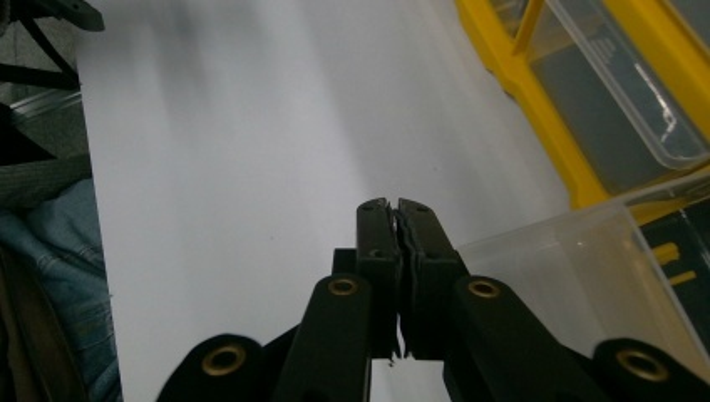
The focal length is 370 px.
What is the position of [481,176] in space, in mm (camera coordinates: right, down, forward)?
(88, -17, 251)

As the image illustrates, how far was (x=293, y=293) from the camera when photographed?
0.250 m

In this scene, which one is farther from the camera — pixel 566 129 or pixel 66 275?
pixel 66 275

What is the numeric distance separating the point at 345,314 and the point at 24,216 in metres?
0.512

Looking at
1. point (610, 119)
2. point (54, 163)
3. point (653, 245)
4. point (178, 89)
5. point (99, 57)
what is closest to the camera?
point (610, 119)

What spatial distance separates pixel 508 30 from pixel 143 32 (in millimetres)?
330

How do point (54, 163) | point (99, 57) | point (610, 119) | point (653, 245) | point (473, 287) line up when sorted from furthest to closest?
1. point (54, 163)
2. point (99, 57)
3. point (653, 245)
4. point (610, 119)
5. point (473, 287)

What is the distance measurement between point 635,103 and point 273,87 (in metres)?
0.246

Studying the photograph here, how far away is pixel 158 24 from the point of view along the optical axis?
1.146 ft

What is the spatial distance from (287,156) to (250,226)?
6.0cm

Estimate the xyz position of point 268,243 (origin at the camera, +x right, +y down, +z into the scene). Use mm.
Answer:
(-62, 31, 264)

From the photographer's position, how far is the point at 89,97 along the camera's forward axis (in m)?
0.336

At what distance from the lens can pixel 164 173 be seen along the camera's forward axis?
0.297 metres

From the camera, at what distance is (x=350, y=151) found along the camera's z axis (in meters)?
0.274

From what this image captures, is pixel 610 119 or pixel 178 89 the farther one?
pixel 178 89

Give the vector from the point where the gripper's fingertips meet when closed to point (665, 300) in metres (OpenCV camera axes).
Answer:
(0.106, 0.030, 0.021)

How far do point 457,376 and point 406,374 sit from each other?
171 mm

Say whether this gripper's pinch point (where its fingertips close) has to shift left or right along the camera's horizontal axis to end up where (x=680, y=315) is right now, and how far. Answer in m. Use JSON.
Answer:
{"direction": "right", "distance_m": 0.106}

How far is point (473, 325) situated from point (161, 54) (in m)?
0.376

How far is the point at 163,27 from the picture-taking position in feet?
1.138

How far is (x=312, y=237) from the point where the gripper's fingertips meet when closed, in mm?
153

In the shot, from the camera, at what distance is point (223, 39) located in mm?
330

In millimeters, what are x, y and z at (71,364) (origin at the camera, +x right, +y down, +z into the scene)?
(-260, 150, 331)

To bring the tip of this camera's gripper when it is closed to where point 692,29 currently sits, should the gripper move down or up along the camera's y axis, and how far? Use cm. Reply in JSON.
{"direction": "up", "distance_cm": 6.8}

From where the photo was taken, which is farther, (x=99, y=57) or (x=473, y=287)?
(x=99, y=57)

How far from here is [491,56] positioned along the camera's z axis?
25.8cm

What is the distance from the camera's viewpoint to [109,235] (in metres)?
0.288
